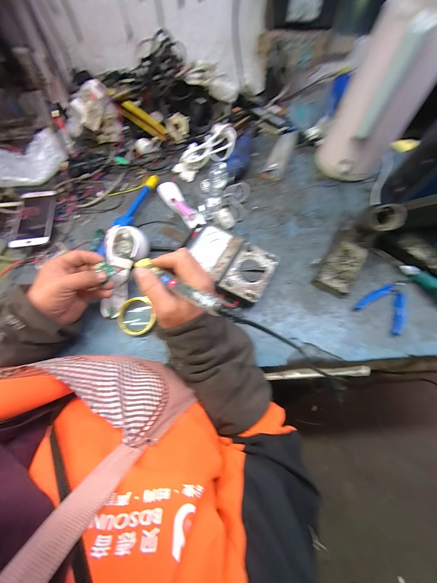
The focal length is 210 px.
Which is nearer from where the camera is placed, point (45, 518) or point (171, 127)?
point (45, 518)

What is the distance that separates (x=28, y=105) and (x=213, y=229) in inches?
23.73

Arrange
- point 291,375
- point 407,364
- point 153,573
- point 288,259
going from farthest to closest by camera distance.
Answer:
point 407,364 → point 288,259 → point 291,375 → point 153,573

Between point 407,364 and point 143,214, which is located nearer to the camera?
point 143,214

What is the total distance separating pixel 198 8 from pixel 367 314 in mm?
742

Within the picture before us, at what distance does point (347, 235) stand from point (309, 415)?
94.2 centimetres

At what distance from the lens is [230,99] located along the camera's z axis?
564mm

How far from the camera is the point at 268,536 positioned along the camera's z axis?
0.16 metres

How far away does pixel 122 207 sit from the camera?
51.5cm

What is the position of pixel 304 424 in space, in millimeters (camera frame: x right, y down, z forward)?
(414, 641, 1018)

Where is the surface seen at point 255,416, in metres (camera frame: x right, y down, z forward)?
(0.050, 0.168, 0.283)

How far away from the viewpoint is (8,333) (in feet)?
0.94

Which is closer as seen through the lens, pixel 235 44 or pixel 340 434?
pixel 235 44

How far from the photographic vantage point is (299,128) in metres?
0.60

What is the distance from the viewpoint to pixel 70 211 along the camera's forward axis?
503 millimetres

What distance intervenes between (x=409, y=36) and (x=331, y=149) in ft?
0.75

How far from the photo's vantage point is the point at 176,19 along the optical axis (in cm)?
47.8

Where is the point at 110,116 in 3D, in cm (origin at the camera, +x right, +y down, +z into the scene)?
(-28.7, -46.7, 56.2)

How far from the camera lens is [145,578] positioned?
0.11 m

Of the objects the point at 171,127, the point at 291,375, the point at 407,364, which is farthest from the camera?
the point at 407,364

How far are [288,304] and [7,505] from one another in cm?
39.9

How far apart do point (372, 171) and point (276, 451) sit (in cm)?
67.0

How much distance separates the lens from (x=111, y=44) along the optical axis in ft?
1.65
